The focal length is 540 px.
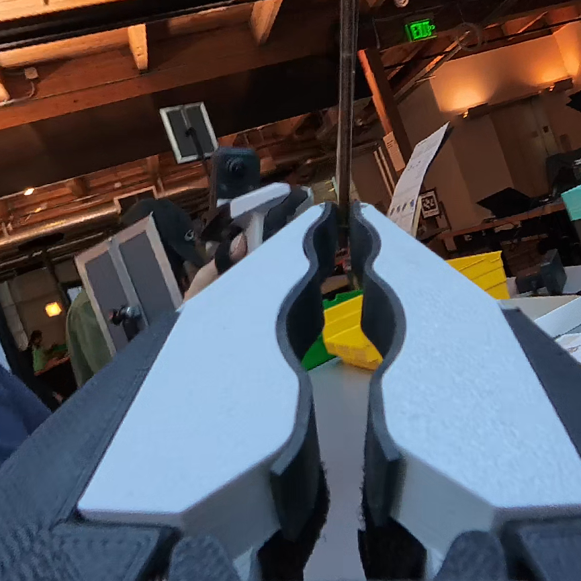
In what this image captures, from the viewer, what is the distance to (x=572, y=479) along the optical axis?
6.6cm

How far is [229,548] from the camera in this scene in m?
0.074

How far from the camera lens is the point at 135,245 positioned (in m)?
1.076

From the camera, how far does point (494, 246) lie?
3700 mm

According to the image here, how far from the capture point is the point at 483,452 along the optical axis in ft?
0.230

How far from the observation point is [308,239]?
0.116 m

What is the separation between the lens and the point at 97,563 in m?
0.064

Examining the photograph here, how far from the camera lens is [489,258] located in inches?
34.82
